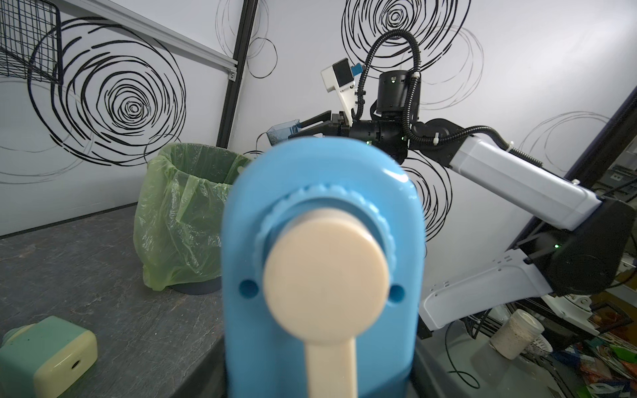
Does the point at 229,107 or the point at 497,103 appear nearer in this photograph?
the point at 497,103

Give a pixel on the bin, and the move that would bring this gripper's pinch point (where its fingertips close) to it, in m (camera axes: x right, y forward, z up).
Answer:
(179, 220), offset (-0.205, 0.237, 0.023)

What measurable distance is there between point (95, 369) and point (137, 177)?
0.480m

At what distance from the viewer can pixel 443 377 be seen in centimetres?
6.1

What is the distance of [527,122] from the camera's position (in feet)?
1.855

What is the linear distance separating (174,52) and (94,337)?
24.33 inches

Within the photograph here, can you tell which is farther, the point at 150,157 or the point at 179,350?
the point at 150,157

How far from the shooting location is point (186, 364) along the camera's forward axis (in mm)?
76

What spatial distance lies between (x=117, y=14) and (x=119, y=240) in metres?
0.437

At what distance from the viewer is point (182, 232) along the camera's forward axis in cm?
33.5

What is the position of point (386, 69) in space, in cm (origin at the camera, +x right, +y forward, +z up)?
(20.2, 64.2, 35.6)

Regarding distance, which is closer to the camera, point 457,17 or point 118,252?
point 118,252

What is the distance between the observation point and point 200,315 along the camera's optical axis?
16.71 inches

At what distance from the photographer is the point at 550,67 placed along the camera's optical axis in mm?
530

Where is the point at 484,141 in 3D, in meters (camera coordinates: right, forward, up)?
(0.253, 0.334, 0.084)

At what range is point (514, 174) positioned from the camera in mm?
325

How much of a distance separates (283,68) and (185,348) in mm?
812

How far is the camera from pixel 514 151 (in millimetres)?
343

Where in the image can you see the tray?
(284, 133)
